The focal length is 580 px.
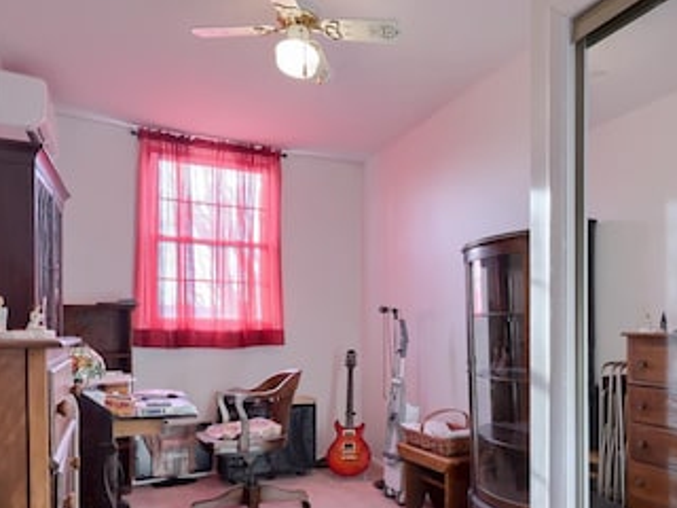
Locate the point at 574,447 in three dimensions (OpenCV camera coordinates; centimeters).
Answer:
(76, 62, 173)

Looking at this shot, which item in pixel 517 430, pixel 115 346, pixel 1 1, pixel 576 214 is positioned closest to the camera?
pixel 576 214

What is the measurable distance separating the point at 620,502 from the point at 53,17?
11.5ft

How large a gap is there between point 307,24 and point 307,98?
140 centimetres

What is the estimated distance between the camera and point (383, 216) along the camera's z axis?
5.10m

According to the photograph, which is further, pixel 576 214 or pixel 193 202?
pixel 193 202

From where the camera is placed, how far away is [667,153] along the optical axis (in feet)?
6.96

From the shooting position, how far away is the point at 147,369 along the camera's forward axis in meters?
4.73

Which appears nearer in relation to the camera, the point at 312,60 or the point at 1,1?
the point at 312,60

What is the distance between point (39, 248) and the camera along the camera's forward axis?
294 cm

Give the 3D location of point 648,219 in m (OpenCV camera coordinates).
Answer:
(1.22, -0.14, 2.15)

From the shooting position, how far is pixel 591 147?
188 centimetres

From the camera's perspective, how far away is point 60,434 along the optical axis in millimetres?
1678

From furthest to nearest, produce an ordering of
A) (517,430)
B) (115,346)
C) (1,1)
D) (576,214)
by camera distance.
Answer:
1. (115,346)
2. (1,1)
3. (517,430)
4. (576,214)

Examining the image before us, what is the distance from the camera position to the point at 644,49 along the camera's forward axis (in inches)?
75.6

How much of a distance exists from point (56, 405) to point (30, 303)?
138cm

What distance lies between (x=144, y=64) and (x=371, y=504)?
3058 millimetres

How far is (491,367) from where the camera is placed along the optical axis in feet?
9.72

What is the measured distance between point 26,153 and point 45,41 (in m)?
1.00

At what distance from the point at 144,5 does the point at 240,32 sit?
64 centimetres

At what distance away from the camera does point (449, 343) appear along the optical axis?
12.7ft

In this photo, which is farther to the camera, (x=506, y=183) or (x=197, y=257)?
(x=197, y=257)

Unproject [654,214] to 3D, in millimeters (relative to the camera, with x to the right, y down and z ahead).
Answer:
(1245, -157, 2157)
